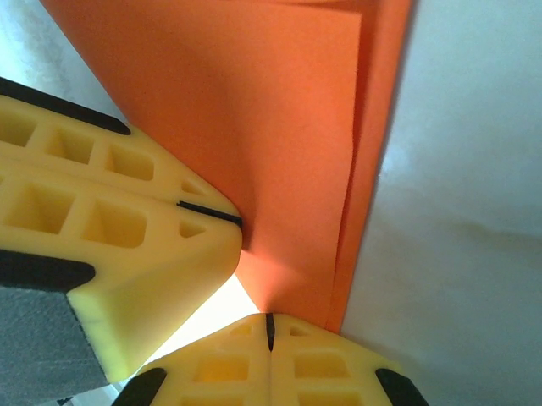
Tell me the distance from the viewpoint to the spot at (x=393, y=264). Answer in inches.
2.4 inches
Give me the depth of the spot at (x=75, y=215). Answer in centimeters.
5.8 centimeters
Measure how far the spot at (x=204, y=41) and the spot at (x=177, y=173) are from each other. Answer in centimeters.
3.1 centimeters
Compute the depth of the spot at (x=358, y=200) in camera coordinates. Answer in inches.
2.3 inches
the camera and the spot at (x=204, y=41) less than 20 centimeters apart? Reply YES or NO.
YES
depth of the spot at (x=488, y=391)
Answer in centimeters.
6.0 centimeters
